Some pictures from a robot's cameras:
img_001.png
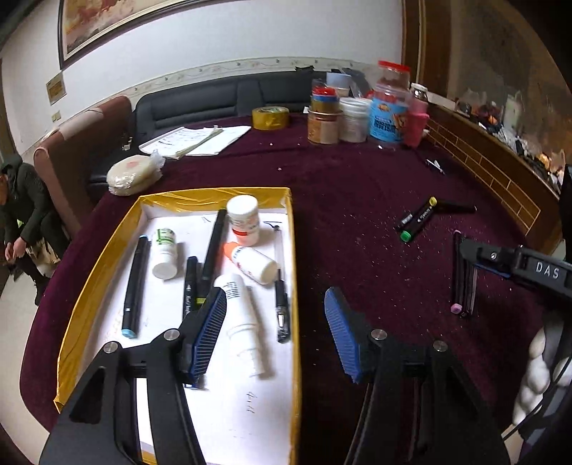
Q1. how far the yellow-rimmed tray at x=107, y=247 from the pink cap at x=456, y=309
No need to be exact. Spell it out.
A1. four hundred twenty-two millimetres

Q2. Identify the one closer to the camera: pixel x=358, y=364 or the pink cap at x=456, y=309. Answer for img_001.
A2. pixel x=358, y=364

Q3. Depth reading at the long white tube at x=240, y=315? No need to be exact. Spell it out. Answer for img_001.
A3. one hundred seventy-five millimetres

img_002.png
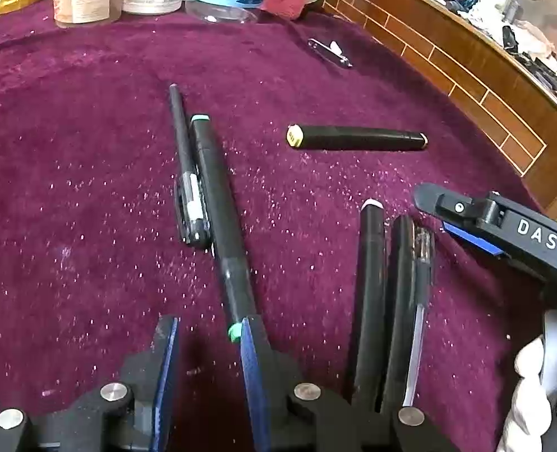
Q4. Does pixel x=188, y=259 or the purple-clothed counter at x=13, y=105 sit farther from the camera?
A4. the purple-clothed counter at x=13, y=105

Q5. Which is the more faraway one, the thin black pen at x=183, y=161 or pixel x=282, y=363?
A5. the thin black pen at x=183, y=161

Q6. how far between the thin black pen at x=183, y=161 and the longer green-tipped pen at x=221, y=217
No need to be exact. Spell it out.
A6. forty-eight millimetres

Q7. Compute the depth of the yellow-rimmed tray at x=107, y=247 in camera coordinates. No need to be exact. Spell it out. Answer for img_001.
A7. two hundred seventeen millimetres

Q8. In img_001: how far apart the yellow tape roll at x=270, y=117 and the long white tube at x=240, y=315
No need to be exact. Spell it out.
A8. five hundred forty millimetres

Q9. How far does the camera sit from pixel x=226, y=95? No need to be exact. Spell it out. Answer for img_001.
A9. one thousand two hundred forty-nine millimetres

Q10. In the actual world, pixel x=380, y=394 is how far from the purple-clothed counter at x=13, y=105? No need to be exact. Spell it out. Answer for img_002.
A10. three hundred one millimetres

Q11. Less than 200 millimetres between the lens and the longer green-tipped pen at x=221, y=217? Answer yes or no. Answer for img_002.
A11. yes

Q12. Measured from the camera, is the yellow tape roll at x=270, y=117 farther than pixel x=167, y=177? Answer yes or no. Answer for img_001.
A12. yes

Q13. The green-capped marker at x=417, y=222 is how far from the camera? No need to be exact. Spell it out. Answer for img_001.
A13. two hundred seventy-five millimetres

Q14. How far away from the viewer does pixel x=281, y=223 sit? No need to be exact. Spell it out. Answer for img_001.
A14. two hundred eighty-eight millimetres

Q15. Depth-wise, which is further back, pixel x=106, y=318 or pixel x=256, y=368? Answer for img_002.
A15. pixel x=106, y=318

